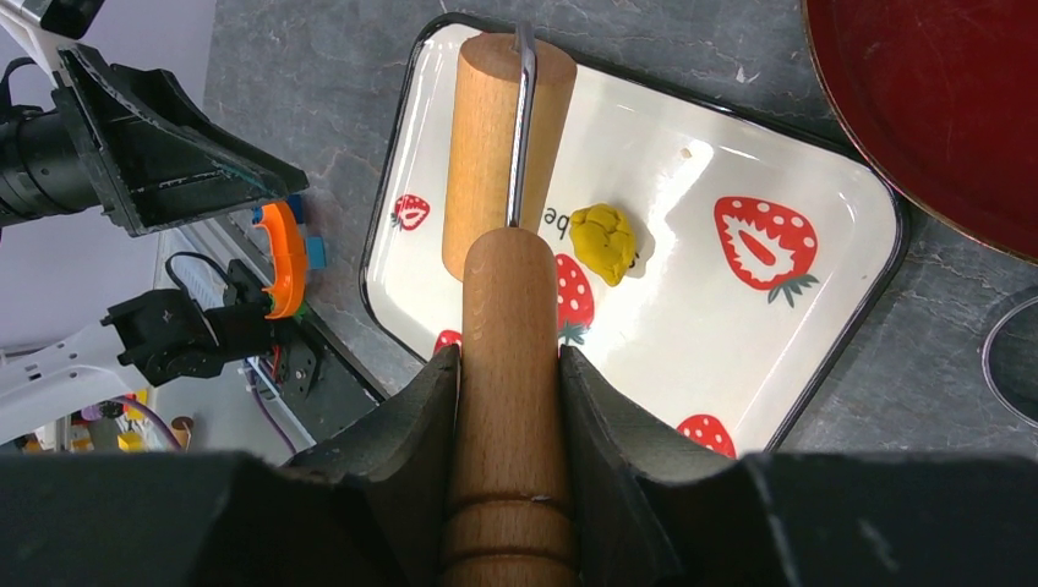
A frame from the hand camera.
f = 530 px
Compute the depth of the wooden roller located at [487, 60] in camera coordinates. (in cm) 16.8 centimeters
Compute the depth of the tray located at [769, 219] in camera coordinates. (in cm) 28.6 centimeters
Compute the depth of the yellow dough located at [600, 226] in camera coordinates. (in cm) 31.9 centimeters
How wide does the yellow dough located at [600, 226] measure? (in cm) 3.7 centimeters
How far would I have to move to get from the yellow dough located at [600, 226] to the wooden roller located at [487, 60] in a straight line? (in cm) 16.6 centimeters
